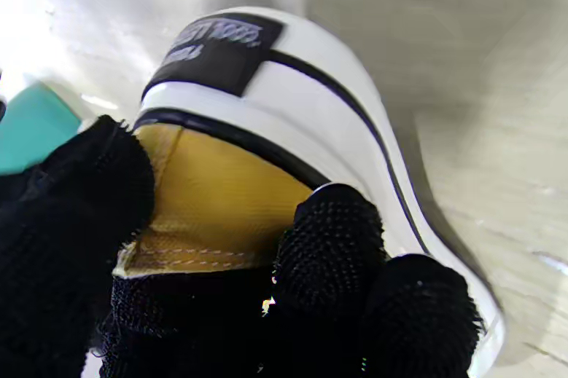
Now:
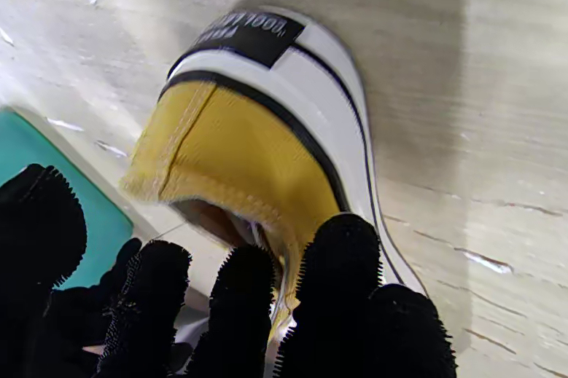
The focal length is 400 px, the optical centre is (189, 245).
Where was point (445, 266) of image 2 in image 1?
[516, 271]
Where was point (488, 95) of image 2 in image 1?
out of view
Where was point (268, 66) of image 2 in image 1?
moved
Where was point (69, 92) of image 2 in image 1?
[107, 66]
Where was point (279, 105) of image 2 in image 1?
moved
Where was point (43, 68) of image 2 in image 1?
[82, 39]
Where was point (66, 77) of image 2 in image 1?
[106, 50]
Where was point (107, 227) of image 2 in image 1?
hidden
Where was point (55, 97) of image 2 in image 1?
[91, 72]
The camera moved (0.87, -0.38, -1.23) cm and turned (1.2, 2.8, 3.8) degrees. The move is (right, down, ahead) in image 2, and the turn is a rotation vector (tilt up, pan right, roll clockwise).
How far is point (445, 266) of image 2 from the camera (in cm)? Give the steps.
In image 1: (516, 271)
Lens distortion: small
Corrected for the turn = (516, 271) rotated by (-1.2, -2.8, -3.8) degrees = (486, 258)
Disparity in x = 486 - 445 = 41 px
Pixels from centre = 486 - 189 = 297 px
Depth = (focal length · move right - pixels from centre · move ahead) / disparity = (400 · 0.87 - 297 · (-1.23)) / 41 = (348 - (-365.31)) / 41 = 713.31 / 41 = 17.4 cm
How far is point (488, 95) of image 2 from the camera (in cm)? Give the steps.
In image 1: out of view, so can't triangulate
Estimated depth ≈ 9.9 cm
